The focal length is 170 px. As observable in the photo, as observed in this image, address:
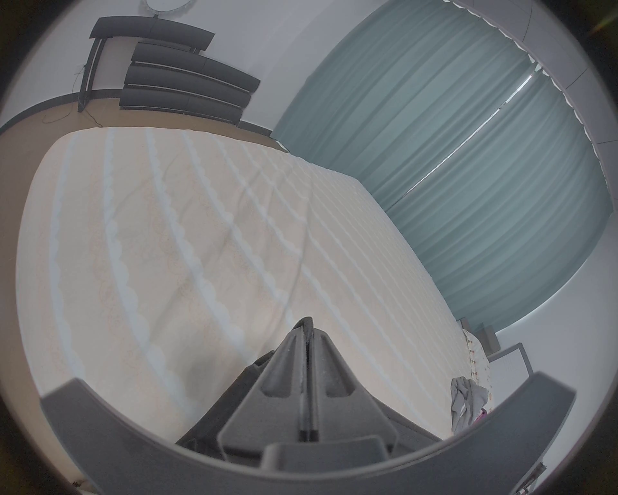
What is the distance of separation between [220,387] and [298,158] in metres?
0.69

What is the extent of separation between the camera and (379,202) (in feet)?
4.53

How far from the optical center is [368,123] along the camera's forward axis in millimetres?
1238

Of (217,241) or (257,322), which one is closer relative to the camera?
(257,322)

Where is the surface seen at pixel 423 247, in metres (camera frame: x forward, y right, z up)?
(1.276, 0.997, 0.004)

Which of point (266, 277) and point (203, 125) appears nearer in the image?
point (266, 277)

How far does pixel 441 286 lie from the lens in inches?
49.74

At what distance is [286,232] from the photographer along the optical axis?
302 millimetres

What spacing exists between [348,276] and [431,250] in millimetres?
1330

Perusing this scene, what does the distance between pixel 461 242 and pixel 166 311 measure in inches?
67.39

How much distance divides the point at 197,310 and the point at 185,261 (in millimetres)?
57

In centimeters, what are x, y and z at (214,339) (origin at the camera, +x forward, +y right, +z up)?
(14.0, -9.3, -9.1)

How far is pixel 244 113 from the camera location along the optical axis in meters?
1.44

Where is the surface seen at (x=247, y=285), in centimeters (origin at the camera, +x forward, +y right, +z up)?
(19.7, -7.5, -4.6)

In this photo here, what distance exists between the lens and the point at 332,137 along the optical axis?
4.756 feet

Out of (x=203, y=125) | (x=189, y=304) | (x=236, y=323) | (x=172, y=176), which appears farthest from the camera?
(x=203, y=125)

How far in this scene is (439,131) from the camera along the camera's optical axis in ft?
3.10

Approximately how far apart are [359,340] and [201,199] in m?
0.35

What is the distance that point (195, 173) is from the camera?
0.784 feet

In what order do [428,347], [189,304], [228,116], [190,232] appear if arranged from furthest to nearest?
[228,116], [428,347], [190,232], [189,304]

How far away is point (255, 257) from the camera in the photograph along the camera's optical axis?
9.00 inches

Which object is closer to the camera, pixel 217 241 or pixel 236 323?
pixel 236 323

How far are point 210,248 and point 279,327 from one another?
0.13 m
